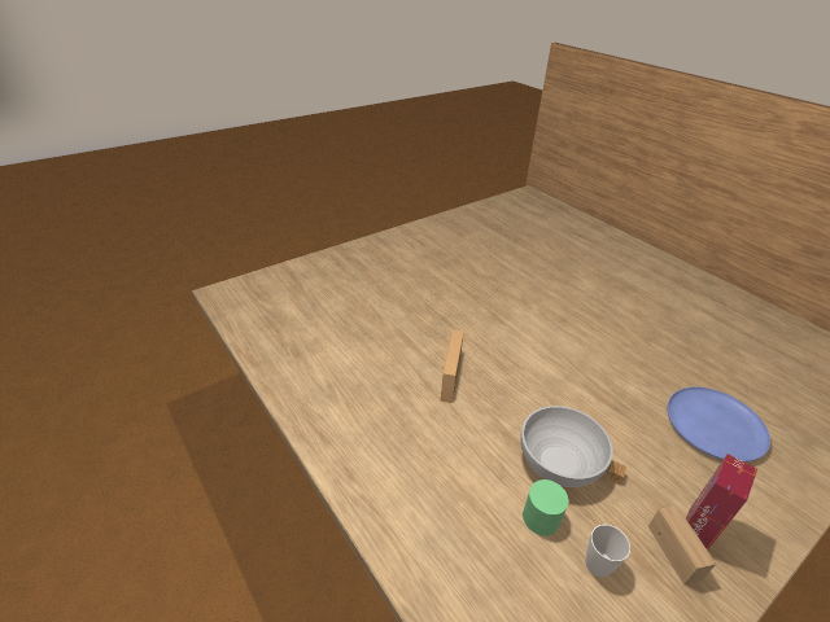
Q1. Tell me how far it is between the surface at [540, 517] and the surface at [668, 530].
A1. about 18.4 cm

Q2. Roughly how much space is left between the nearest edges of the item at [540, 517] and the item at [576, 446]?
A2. about 1.2 cm

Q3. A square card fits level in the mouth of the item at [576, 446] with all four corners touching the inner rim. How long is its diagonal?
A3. about 13.7 cm

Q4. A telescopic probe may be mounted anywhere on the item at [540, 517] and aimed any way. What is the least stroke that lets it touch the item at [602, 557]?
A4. about 4.4 cm

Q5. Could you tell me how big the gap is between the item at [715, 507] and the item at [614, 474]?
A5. about 10.1 cm

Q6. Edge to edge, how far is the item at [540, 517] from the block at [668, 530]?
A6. about 13.4 cm

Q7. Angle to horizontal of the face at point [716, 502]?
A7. about 90 degrees

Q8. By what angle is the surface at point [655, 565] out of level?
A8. about 0 degrees

